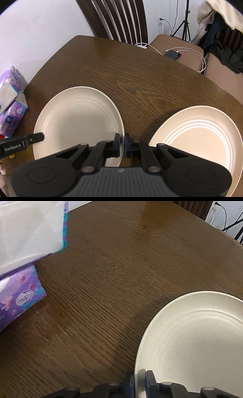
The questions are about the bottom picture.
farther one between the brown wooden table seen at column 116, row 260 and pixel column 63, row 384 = The brown wooden table seen at column 116, row 260
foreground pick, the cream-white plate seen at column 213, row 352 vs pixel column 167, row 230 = The cream-white plate seen at column 213, row 352
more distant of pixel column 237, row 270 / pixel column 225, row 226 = Pixel column 225, row 226
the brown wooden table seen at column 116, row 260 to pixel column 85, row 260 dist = 41 mm
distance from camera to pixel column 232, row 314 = 203 mm
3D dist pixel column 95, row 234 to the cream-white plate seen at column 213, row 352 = 228 mm
